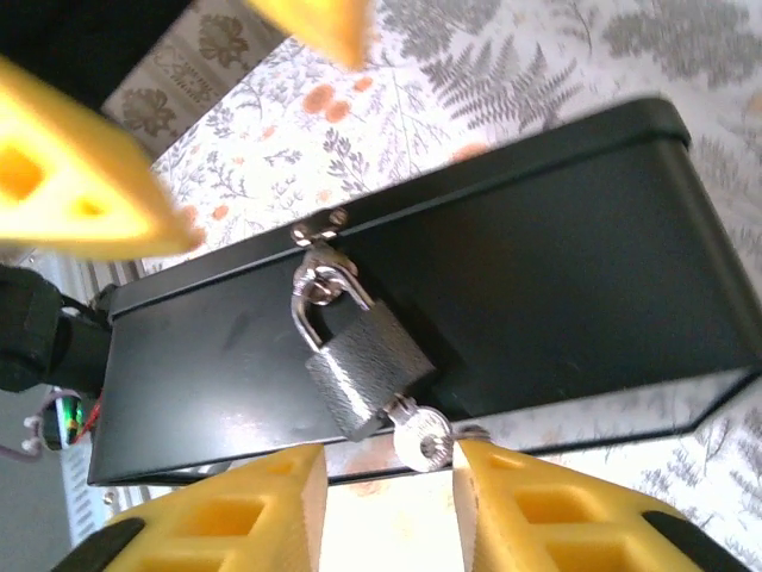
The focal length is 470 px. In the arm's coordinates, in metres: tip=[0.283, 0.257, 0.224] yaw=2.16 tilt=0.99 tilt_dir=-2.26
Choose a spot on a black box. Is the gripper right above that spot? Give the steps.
Black box: pixel (572, 262)
Spot straight below the gripper: (439, 477)
Error right in the image ≈ 0.042 m
Error up in the image ≈ 0.054 m
Image right, in the arm's axes = (cos(yaw), sin(yaw)) = (cos(2.16), sin(2.16)) = (-0.556, 0.831)
Image up, in the arm's axes = (-sin(yaw), cos(yaw)) = (-0.831, -0.556)
Move = error right * image right + error up * image up = 0.042 * (-0.556, 0.831) + 0.054 * (-0.831, -0.556) = (-0.068, 0.005) m
Goal = tip + move = (0.283, 0.257) + (-0.068, 0.005) = (0.215, 0.262) m
Distance to move = sqrt((-0.068)^2 + 0.005^2) = 0.068 m
Lined up (within 0.02 m)? 0.068 >= 0.02, so no
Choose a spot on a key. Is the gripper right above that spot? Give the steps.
Key: pixel (418, 439)
Spot straight below the gripper: (439, 477)
Error right in the image ≈ -0.005 m
Error up in the image ≈ 0.009 m
Image right, in the arm's axes = (cos(yaw), sin(yaw)) = (cos(2.16), sin(2.16)) = (-0.556, 0.831)
Image up, in the arm's axes = (-sin(yaw), cos(yaw)) = (-0.831, -0.556)
Move = error right * image right + error up * image up = -0.005 * (-0.556, 0.831) + 0.009 * (-0.831, -0.556) = (-0.005, -0.009) m
Goal = tip + move = (0.283, 0.257) + (-0.005, -0.009) = (0.278, 0.248) m
Distance to move = sqrt((-0.005)^2 + (-0.009)^2) = 0.010 m
Lined up (within 0.02 m)? 0.010 < 0.02, so yes
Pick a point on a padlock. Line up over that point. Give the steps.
Padlock: pixel (363, 364)
Spot straight below the gripper: (439, 477)
Error right in the image ≈ -0.017 m
Error up in the image ≈ 0.030 m
Image right, in the arm's axes = (cos(yaw), sin(yaw)) = (cos(2.16), sin(2.16)) = (-0.556, 0.831)
Image up, in the arm's axes = (-sin(yaw), cos(yaw)) = (-0.831, -0.556)
Move = error right * image right + error up * image up = -0.017 * (-0.556, 0.831) + 0.030 * (-0.831, -0.556) = (-0.015, -0.031) m
Goal = tip + move = (0.283, 0.257) + (-0.015, -0.031) = (0.268, 0.226) m
Distance to move = sqrt((-0.015)^2 + (-0.031)^2) = 0.034 m
Already lined up (within 0.02 m)? 0.034 >= 0.02, so no
